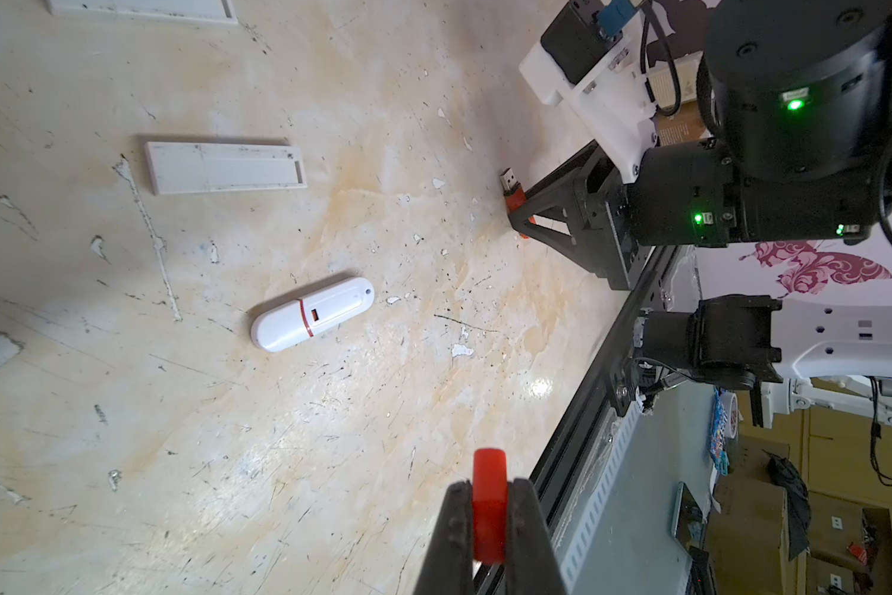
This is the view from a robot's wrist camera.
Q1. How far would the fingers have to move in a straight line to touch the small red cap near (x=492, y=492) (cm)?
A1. 0.9 cm

